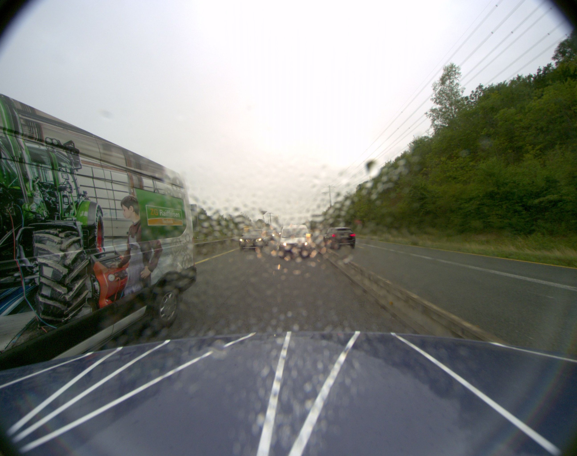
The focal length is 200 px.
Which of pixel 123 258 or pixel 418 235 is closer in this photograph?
pixel 123 258

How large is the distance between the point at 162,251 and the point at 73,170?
59.3 inches

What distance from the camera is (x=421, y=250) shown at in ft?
42.9

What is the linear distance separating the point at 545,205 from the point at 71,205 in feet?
60.7

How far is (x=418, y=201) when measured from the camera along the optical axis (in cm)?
1942

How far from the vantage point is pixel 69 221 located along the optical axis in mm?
1899

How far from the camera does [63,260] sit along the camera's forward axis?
5.97ft

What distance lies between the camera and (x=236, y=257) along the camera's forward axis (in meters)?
12.4

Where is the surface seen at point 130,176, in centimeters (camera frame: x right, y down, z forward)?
(-215, -72, 273)

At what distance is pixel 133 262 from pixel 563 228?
16775 mm

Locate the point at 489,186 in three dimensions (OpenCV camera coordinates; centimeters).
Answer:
(1291, -282, 1306)

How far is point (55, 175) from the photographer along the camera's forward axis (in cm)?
186

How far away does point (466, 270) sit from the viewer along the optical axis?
7.20m

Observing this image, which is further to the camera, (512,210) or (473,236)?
(473,236)

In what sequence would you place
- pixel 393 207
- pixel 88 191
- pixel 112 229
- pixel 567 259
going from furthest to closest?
pixel 393 207
pixel 567 259
pixel 112 229
pixel 88 191

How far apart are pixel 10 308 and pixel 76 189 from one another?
3.70 feet

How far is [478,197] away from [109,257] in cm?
1792

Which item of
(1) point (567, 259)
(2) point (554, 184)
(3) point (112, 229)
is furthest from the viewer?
(2) point (554, 184)

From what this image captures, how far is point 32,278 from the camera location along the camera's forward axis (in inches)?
63.5

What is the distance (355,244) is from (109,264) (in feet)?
36.1

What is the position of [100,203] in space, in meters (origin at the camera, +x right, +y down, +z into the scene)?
(-2.10, -0.30, 2.25)

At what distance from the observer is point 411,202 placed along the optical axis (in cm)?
2002

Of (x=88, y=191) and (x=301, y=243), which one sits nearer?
(x=88, y=191)
